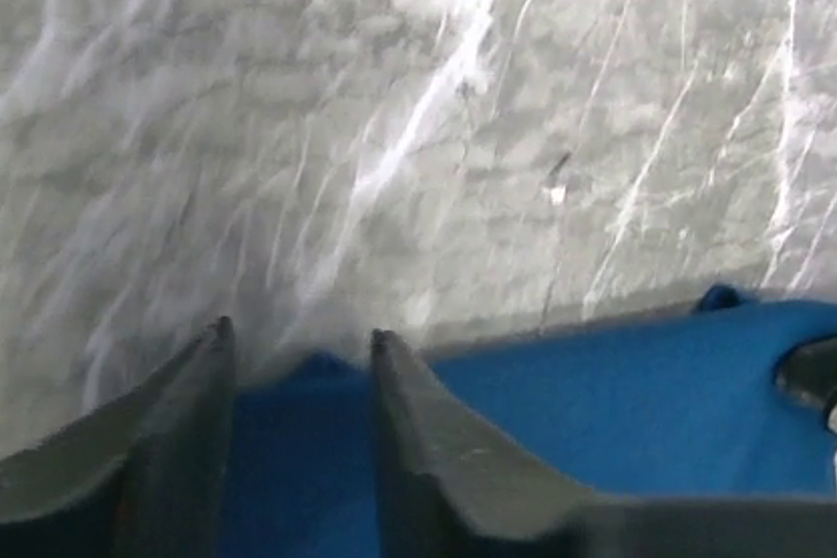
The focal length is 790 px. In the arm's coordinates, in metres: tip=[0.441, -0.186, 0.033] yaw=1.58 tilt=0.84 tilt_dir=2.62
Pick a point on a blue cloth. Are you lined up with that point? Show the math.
Blue cloth: at (666, 405)
Spot straight below the gripper: (269, 327)
Gap right in the image ≈ 0.109 m
Gap up in the image ≈ -0.032 m
Image right, in the arm's axes = (cos(yaw), sin(yaw)) = (cos(1.58), sin(1.58)) = (-0.009, 1.000)
Image up, in the arm's axes = (-sin(yaw), cos(yaw)) = (-1.000, -0.009)
Move = gap right × image right + gap up × image up = 0.109 × (-0.009, 1.000) + (-0.032) × (-1.000, -0.009) = (0.031, 0.109) m
Target = tip + move = (0.441, -0.186) + (0.031, 0.109) = (0.472, -0.077) m
Length of the move = √(0.031² + 0.109²) = 0.113 m
Lined up (within 0.02 m)? 0.113 ≥ 0.02, so no
